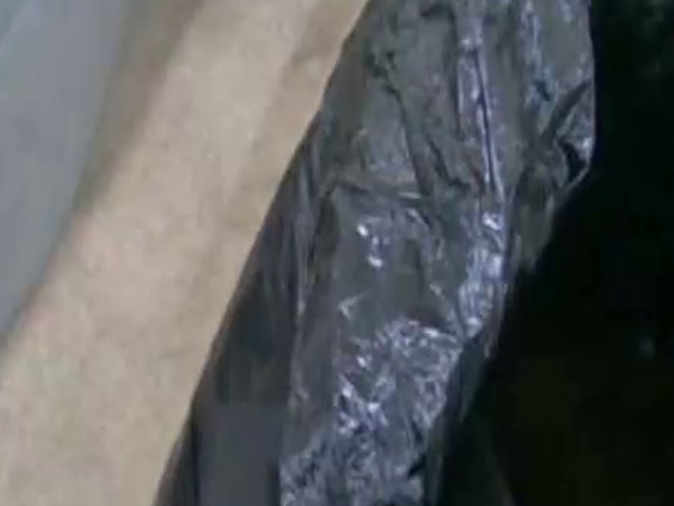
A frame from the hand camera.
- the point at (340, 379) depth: 10.1 cm
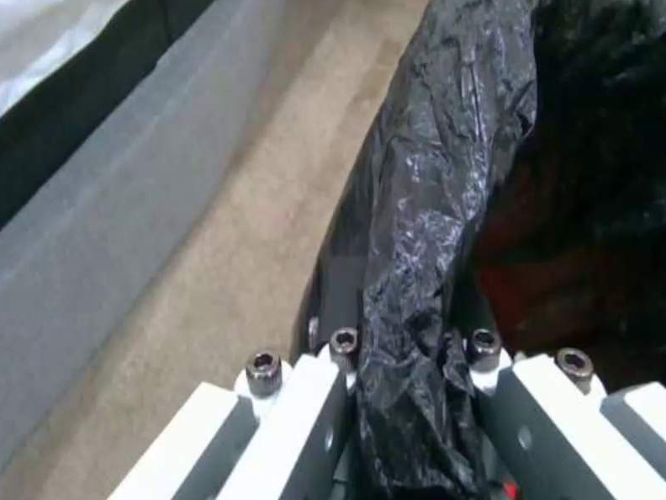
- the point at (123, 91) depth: 45.2 cm
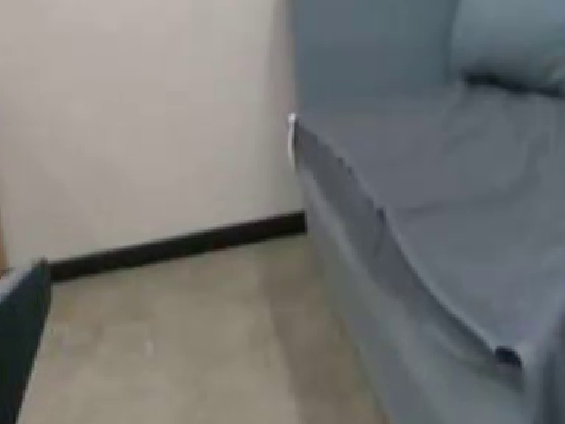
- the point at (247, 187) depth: 200.6 cm
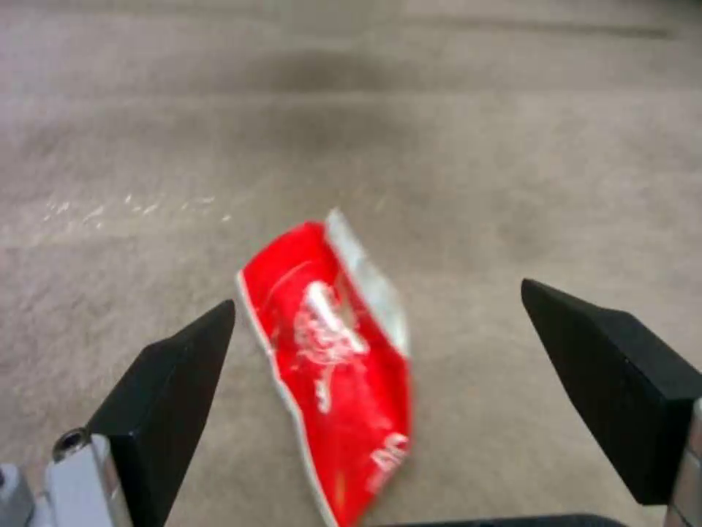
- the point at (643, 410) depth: 7.7 cm
